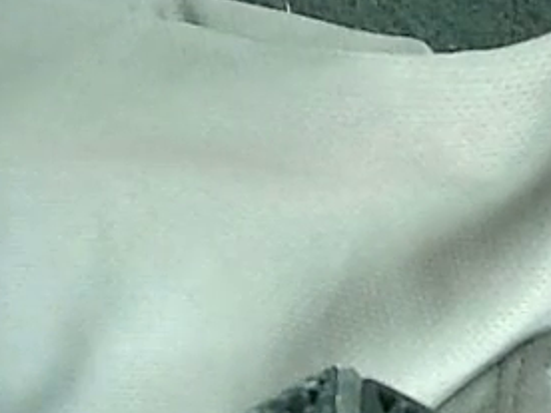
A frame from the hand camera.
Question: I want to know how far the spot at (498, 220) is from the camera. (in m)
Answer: 0.163

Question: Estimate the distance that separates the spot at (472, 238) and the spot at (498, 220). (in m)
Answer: 0.006

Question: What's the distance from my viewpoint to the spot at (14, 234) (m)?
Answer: 0.178

